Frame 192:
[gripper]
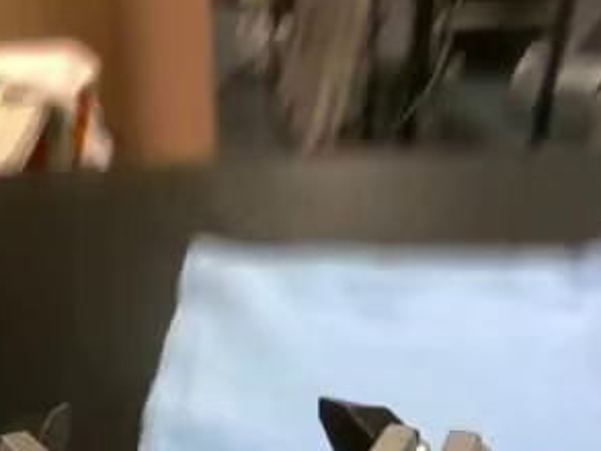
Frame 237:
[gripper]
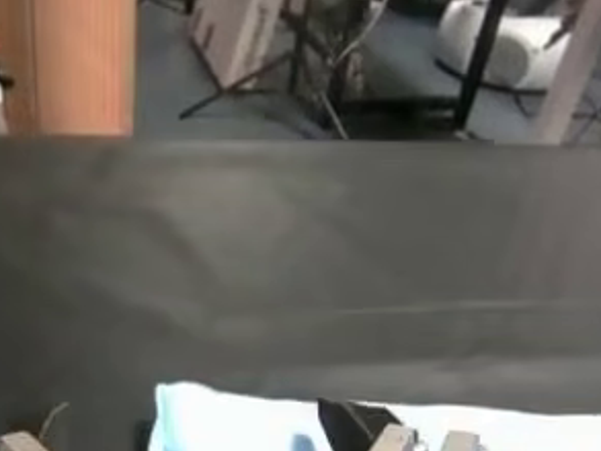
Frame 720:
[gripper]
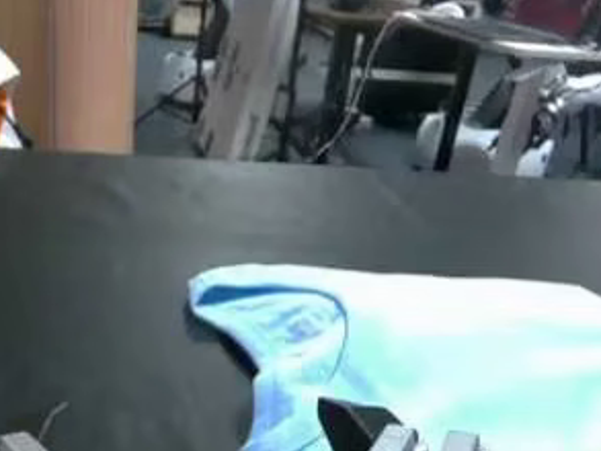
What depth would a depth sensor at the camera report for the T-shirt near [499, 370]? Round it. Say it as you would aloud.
Thirty-eight centimetres
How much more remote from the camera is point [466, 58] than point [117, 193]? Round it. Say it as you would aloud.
One hundred ninety-four centimetres
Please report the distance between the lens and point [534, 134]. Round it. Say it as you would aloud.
Two hundred seventeen centimetres
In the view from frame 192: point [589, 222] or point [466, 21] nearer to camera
Point [589, 222]
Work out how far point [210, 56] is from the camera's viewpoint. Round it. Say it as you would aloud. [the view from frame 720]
Three hundred seventy-eight centimetres
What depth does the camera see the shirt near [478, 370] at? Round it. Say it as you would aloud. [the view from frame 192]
Forty-two centimetres
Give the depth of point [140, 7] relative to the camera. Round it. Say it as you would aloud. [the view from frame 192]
One hundred seventy-six centimetres
